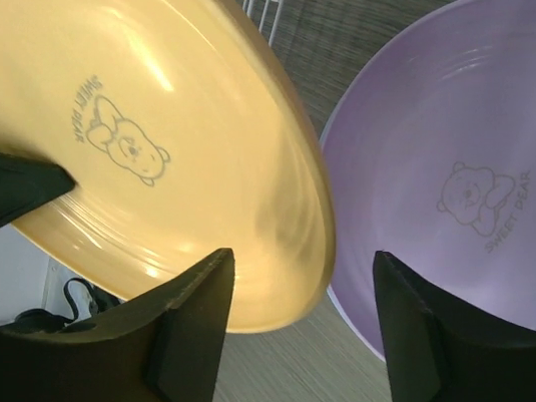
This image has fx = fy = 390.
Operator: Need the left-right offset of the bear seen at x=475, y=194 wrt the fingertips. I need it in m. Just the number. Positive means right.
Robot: 0.095
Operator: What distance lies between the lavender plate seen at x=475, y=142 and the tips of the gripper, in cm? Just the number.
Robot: 13.0
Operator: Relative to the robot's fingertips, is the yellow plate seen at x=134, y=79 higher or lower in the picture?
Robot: Higher.
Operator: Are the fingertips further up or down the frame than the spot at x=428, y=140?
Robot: Down.
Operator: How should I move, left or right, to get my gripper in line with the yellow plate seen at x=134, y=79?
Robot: left
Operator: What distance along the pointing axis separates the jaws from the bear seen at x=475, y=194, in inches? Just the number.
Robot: 2.6
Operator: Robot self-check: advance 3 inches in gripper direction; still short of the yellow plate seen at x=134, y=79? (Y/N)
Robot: N.
